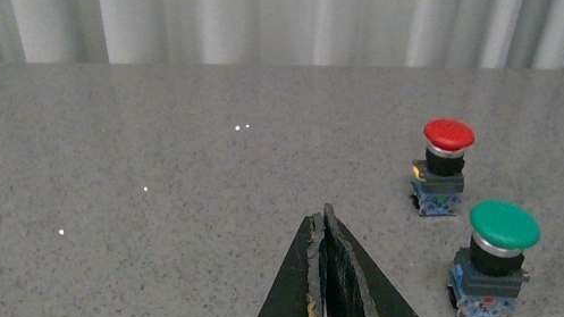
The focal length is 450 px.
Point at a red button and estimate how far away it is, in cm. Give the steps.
Position in the image: (449, 134)
Endpoints: (426, 135), (473, 135)
Size in the image = 473 - 426 = 47 px
Actual size ≈ 3.7 cm
Distance = focal length * actual size / size in the image = 450 * 3.7 / 47 = 35.4 cm
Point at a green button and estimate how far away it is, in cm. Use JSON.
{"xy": [501, 222], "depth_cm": 26.7}
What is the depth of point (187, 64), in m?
0.68
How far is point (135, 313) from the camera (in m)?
0.30
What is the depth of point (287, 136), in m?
0.50
